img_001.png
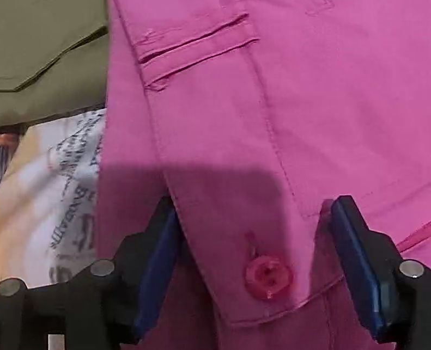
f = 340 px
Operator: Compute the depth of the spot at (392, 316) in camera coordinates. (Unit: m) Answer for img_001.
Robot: 0.065m
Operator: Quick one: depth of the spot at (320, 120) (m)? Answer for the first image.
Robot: 0.122m
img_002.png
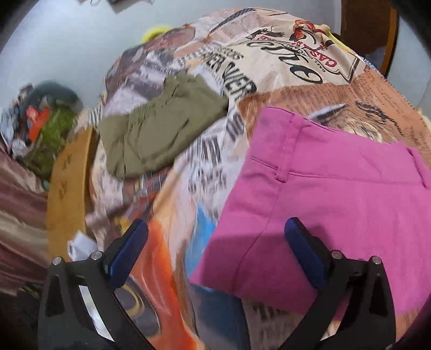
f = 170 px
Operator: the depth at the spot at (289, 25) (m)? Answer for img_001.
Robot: 0.125m
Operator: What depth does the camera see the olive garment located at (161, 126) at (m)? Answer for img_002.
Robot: 0.293m
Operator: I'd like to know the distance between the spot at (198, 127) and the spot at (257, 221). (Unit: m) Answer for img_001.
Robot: 0.040m
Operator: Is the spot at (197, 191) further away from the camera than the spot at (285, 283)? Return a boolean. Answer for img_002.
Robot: true
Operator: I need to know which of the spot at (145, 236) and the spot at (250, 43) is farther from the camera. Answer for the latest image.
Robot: the spot at (250, 43)
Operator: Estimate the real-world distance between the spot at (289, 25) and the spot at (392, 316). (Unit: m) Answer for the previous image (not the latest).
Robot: 0.113m
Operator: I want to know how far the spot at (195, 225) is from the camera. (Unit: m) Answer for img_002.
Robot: 0.179m
